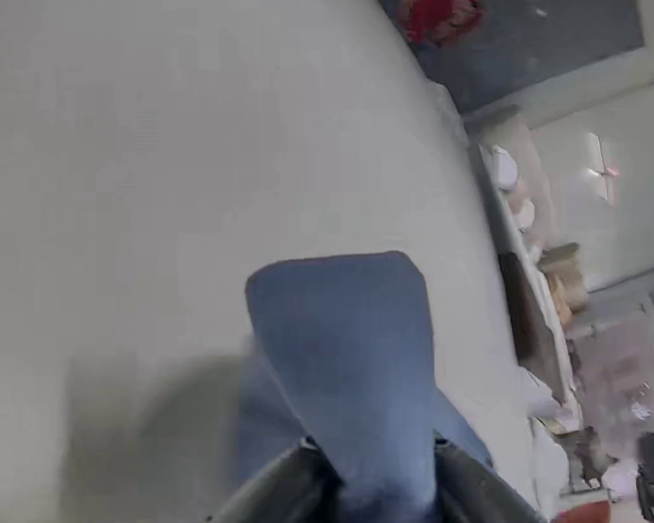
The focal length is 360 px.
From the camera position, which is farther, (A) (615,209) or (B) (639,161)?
(A) (615,209)

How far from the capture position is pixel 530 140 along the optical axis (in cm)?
284.4

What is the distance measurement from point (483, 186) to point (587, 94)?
1483mm

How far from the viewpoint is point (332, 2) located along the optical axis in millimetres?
612

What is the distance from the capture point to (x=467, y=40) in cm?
240.5

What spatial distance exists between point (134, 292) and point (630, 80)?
3858mm

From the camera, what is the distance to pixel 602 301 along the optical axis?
496.5cm

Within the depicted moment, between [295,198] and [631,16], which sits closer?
[295,198]

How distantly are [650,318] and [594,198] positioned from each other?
3543 mm

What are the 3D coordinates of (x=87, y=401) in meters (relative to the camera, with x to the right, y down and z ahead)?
(-0.105, 0.058, 0.129)

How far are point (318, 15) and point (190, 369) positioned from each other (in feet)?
1.865

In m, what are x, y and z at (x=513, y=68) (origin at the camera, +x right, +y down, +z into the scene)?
(1.498, -1.651, 2.502)

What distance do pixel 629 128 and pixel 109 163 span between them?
411.4cm

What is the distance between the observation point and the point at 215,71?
0.265m

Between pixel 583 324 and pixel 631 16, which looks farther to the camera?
pixel 583 324

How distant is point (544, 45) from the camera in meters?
2.274

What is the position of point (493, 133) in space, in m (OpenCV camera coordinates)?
(1.399, -1.132, 2.794)

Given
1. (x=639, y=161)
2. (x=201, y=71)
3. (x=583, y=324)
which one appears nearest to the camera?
(x=201, y=71)

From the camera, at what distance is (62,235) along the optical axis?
0.471 feet

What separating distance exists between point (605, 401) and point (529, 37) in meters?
6.395

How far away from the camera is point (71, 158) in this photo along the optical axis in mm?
155

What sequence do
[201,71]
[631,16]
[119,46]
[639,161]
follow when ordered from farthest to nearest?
[639,161] → [631,16] → [201,71] → [119,46]

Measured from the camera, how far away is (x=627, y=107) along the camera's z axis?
2.444 meters
